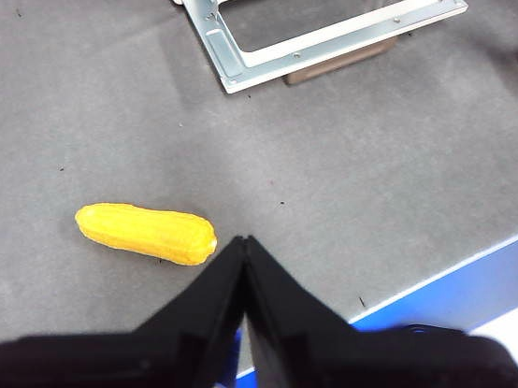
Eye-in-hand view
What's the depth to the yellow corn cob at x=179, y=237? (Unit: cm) 37.2 cm
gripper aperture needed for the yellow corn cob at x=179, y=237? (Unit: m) 0.038 m
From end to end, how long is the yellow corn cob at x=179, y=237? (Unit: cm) 13.2 cm
